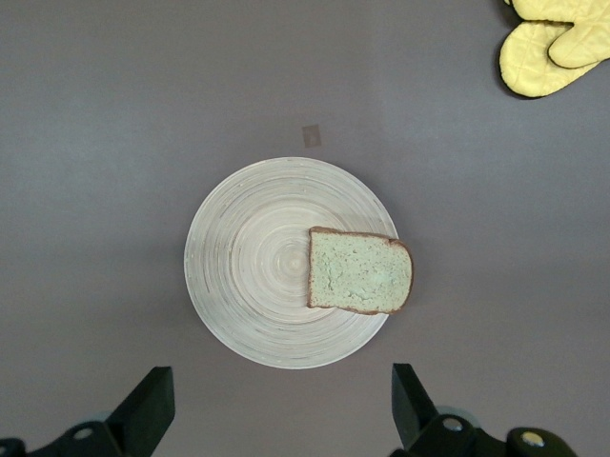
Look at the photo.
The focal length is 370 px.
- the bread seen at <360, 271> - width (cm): 14.1
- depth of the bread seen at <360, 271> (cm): 50.2
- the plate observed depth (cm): 54.0
